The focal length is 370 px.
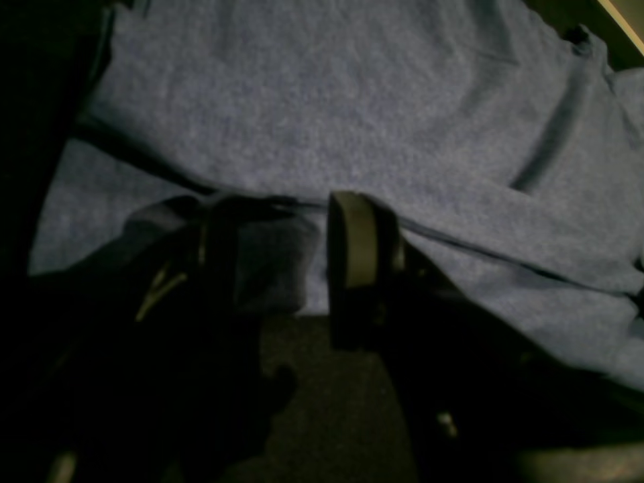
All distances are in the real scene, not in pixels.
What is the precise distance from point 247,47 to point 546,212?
18.2 centimetres

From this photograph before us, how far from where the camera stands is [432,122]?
0.211m

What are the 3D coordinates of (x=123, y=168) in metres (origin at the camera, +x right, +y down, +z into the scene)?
(-0.061, -0.022, 0.108)

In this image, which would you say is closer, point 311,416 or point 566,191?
point 311,416

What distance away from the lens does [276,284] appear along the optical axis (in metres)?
0.127

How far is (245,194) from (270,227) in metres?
0.015

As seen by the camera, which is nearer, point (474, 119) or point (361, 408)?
point (361, 408)

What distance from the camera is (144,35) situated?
104 millimetres

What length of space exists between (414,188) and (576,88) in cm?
25.1

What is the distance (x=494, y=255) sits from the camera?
18.9 cm

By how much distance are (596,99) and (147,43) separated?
0.391m

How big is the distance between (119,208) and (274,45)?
0.102 m

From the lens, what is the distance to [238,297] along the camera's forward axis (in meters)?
0.119

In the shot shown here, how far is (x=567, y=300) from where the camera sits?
220 millimetres

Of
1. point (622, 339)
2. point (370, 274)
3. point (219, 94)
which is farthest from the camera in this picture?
point (622, 339)

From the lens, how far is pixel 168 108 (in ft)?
0.352

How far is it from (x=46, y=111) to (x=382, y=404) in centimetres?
15.7

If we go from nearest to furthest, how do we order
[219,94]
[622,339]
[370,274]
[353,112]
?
[370,274] < [219,94] < [353,112] < [622,339]

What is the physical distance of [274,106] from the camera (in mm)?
137

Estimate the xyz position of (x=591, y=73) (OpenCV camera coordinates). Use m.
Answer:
(0.240, -0.151, 0.346)

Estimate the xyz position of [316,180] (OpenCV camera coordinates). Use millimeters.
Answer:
(-2, -24, 145)

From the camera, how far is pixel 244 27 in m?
0.153

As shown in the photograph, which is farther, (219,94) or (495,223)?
(495,223)
